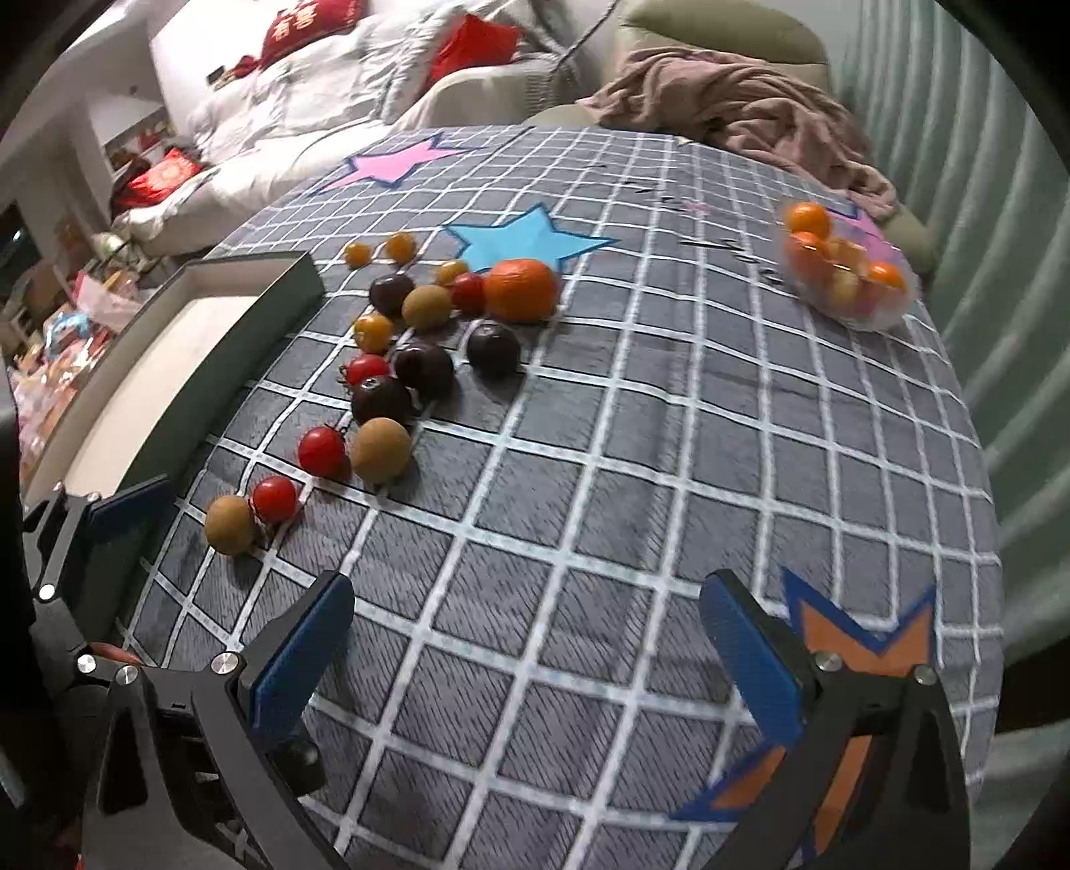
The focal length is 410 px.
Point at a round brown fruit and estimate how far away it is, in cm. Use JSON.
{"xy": [380, 451], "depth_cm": 15.6}
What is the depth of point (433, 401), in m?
0.190
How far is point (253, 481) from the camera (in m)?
0.173
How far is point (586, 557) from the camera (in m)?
0.146
